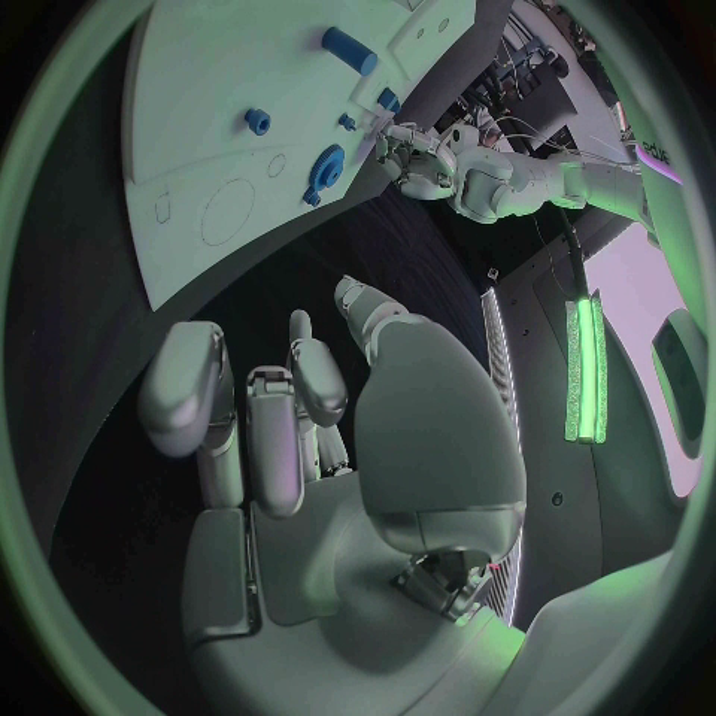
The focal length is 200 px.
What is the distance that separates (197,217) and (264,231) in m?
0.122

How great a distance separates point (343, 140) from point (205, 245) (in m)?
0.212

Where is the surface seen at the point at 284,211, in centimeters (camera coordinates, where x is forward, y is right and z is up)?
(23.9, -9.5, 16.1)

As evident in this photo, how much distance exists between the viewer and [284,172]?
6.99 inches

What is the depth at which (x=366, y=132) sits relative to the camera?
0.240m

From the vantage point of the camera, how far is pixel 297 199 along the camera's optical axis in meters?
0.244

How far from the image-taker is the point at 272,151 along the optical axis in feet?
0.460

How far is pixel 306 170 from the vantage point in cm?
20.8

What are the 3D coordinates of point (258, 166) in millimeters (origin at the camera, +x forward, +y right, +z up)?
(141, -87, 142)

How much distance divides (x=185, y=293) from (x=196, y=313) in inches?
1.90

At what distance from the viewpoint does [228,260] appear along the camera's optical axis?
0.229 meters

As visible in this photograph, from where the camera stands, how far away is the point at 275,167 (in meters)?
0.161

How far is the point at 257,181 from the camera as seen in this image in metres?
0.155

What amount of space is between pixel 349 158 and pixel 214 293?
277 mm

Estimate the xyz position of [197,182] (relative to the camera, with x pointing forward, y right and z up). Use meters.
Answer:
(0.099, -0.114, 0.103)

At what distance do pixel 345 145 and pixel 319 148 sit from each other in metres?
0.064

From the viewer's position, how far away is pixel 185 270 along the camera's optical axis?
0.147 metres

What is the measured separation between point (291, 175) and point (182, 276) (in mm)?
150
